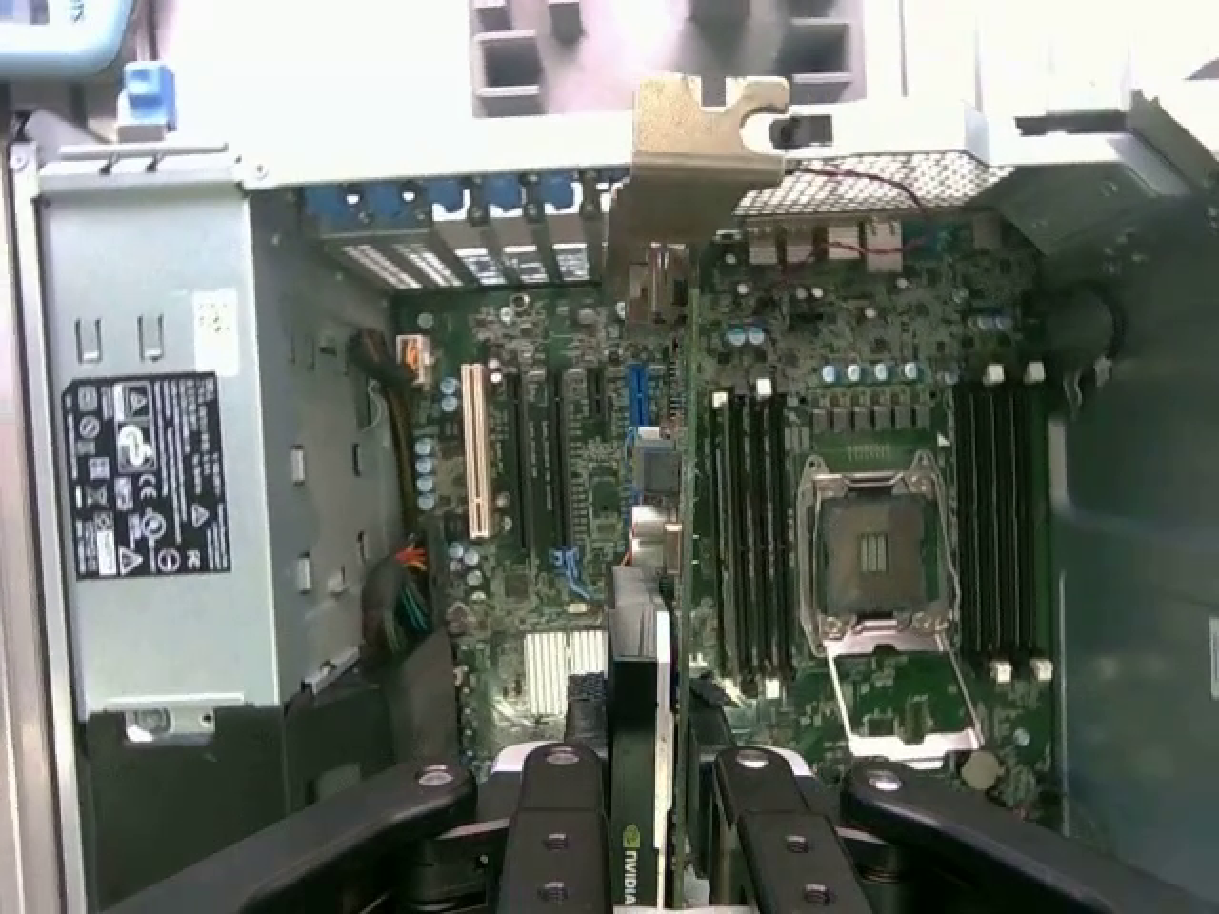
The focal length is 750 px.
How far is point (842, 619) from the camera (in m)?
0.380
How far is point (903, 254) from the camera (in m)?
0.375
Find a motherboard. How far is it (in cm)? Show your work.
Location: (823, 446)
Opposite edges: (426, 553), (1044, 516)
Size in pixels = √((1044 − 426)² + (553 − 516)²) = 619 px
Real size ≈ 31.1 cm
Depth = focal length × real size / size in pixels = 750 × 31.1 / 619 = 37.7 cm
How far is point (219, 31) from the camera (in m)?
0.395
